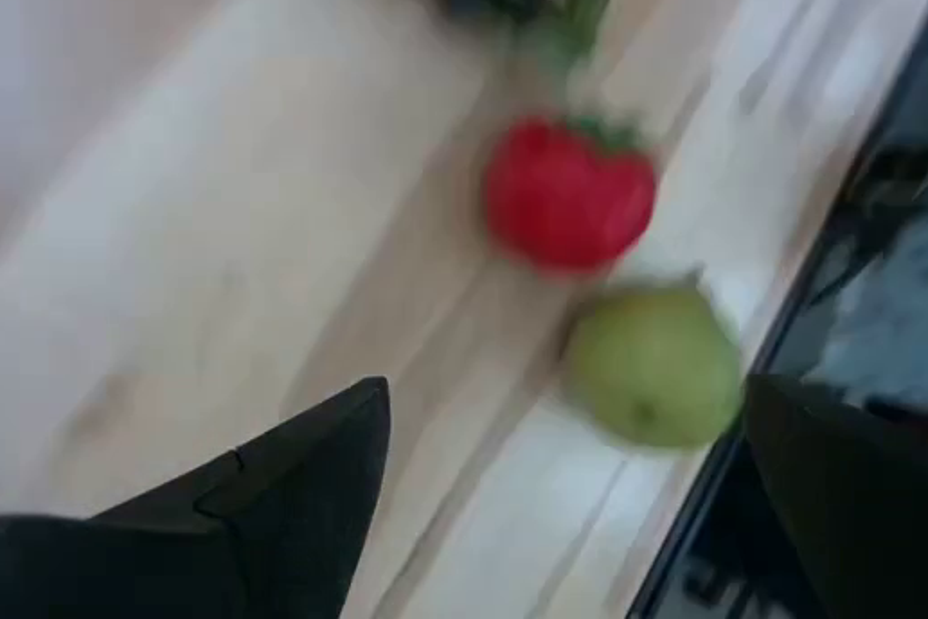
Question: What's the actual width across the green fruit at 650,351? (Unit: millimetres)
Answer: 75 millimetres

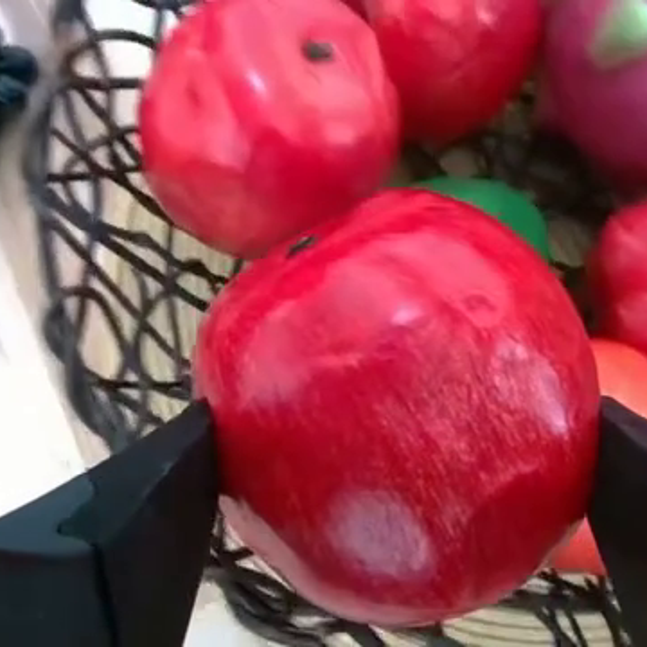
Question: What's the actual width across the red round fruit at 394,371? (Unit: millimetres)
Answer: 69 millimetres

